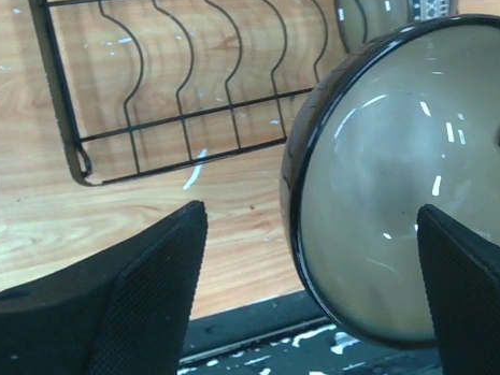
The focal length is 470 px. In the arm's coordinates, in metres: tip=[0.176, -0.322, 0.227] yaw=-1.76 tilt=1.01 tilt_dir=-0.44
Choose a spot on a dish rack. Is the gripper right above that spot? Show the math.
Dish rack: pixel (184, 11)
Where the gripper would land: (305, 213)
Gap right in the image ≈ -0.024 m
Gap up in the image ≈ 0.143 m
Image right, in the arm's axes = (cos(yaw), sin(yaw)) = (cos(-1.76), sin(-1.76)) = (-0.188, -0.982)
Image up, in the arm's axes = (-sin(yaw), cos(yaw)) = (0.982, -0.188)
Move = gap right × image right + gap up × image up = -0.024 × (-0.188, -0.982) + 0.143 × (0.982, -0.188) = (0.145, -0.003) m
New position = tip + move = (0.176, -0.322) + (0.145, -0.003) = (0.321, -0.325) m
Distance to move = √(0.145² + (-0.003)²) = 0.145 m
Lined up (within 0.02 m)? 0.145 ≥ 0.02, so no
